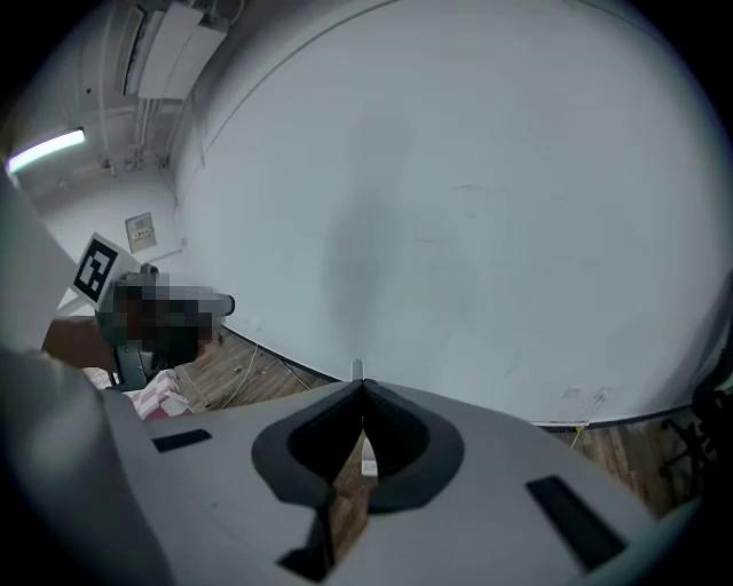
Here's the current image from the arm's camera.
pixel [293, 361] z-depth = 1346 mm
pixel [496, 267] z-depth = 478 mm
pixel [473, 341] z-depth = 607 mm
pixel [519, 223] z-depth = 396 mm
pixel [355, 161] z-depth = 543 mm
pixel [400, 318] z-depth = 724 mm
